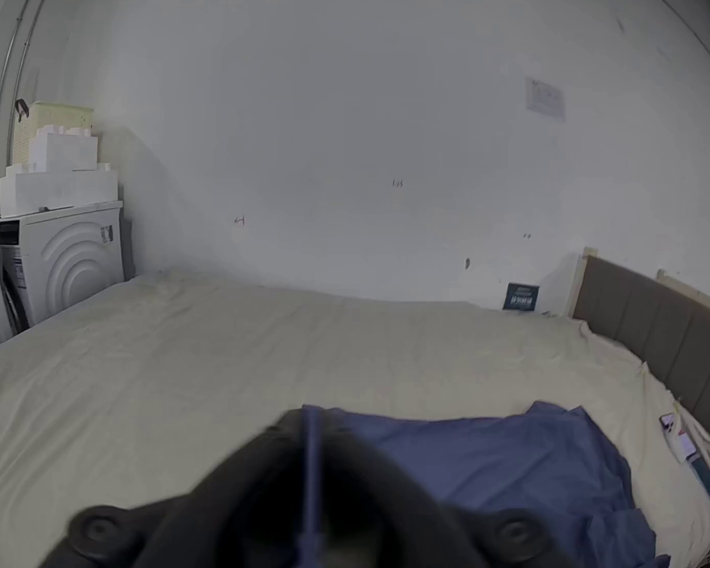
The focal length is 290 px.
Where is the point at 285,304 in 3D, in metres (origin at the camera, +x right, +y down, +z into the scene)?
(-0.242, 0.071, 0.998)

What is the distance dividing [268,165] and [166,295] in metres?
0.658

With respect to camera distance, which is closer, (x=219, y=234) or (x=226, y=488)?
(x=226, y=488)

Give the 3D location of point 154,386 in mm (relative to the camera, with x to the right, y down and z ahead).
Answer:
(-392, 210, 464)

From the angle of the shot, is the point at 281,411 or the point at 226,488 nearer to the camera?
the point at 226,488

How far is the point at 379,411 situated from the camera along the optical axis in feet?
1.723

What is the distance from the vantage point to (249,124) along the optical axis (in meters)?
1.046

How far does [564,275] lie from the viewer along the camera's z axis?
3.953 ft

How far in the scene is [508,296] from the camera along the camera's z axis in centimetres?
123.6

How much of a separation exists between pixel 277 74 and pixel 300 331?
1.036 m

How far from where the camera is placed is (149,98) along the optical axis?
3.222 feet

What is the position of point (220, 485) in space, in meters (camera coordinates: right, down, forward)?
(-0.032, 0.052, 0.057)

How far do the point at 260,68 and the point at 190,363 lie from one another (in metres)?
1.175

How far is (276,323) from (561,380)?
2.759 feet

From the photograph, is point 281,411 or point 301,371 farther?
point 301,371

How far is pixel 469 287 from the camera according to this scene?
1230mm

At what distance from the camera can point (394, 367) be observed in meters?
0.682

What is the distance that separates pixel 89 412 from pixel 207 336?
374 mm

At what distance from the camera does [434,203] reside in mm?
1136

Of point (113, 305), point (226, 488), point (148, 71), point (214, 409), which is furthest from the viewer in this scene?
point (148, 71)

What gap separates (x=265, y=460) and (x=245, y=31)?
1505 millimetres

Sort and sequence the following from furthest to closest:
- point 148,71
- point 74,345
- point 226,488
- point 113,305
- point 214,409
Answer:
1. point 148,71
2. point 113,305
3. point 74,345
4. point 214,409
5. point 226,488

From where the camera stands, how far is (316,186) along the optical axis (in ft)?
3.680
